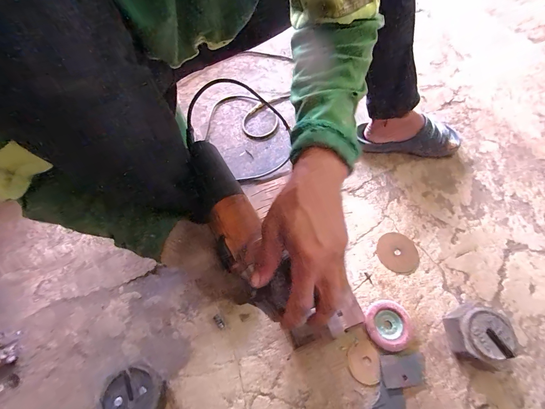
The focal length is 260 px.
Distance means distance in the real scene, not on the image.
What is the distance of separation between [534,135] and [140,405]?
108.7 centimetres

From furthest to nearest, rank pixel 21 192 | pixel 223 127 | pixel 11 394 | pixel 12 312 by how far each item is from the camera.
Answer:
pixel 223 127 → pixel 12 312 → pixel 11 394 → pixel 21 192

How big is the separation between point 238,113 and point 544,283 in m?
0.799

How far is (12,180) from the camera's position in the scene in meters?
0.256

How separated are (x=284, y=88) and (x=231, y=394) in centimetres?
76.4

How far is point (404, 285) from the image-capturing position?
0.530 metres

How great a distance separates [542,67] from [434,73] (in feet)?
1.080

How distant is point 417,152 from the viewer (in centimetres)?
66.2

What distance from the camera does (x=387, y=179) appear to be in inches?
25.48

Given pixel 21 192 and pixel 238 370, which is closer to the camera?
pixel 21 192

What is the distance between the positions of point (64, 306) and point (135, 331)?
0.526ft

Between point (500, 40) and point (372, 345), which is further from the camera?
point (500, 40)

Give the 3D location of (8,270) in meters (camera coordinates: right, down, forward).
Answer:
(-0.547, 0.136, 0.537)

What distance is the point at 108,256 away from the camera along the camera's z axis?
0.545 meters

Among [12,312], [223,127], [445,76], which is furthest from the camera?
[445,76]

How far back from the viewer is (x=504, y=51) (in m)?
0.862

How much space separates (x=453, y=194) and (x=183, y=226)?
62.3 cm

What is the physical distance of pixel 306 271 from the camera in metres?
0.229

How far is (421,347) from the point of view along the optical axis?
472mm

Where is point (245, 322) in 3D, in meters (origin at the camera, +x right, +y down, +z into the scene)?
(-0.052, 0.224, 0.492)

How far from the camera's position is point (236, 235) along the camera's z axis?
1.019ft

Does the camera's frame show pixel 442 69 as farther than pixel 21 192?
Yes

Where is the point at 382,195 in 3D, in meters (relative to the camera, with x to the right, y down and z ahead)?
(0.266, -0.023, 0.629)
